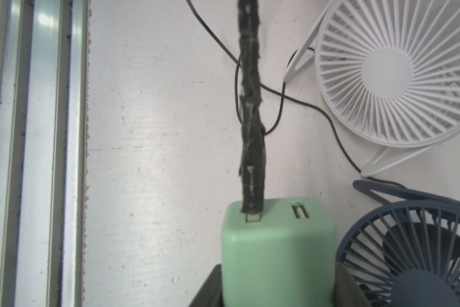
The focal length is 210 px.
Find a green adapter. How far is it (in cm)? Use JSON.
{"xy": [280, 248], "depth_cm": 6.7}
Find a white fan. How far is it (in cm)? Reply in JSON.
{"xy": [414, 28], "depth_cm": 13.7}
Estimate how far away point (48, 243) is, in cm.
17.2
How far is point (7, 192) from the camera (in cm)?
17.3
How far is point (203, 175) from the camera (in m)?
0.20
